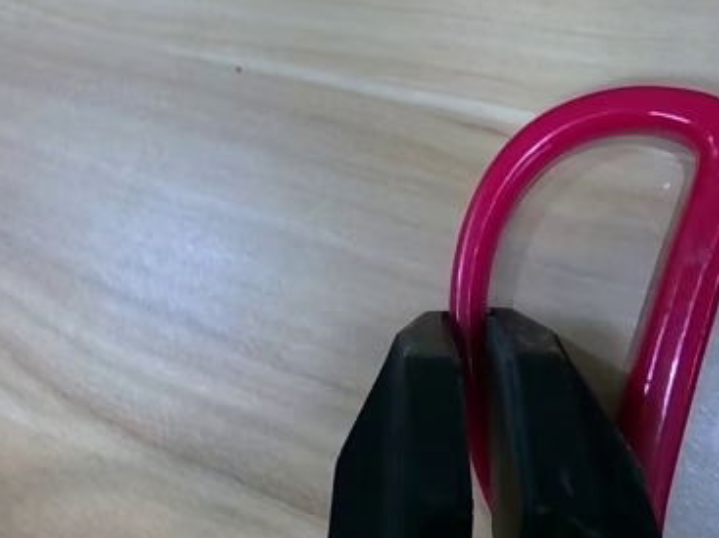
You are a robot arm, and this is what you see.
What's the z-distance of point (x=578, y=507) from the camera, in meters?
It's 0.077 m away.
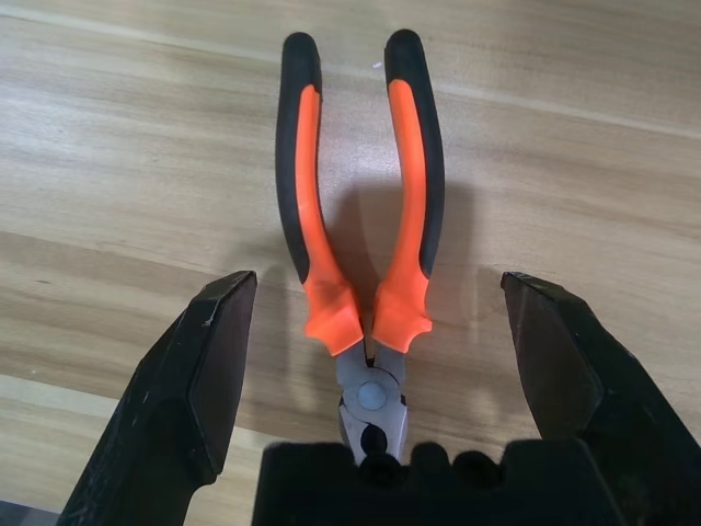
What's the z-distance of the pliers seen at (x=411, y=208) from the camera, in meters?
It's 0.138 m away.
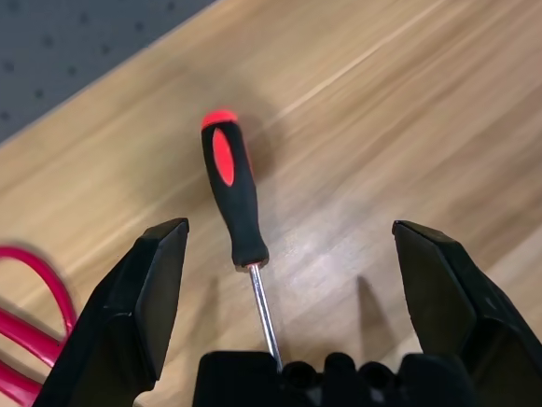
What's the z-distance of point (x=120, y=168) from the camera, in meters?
It's 0.213 m away.
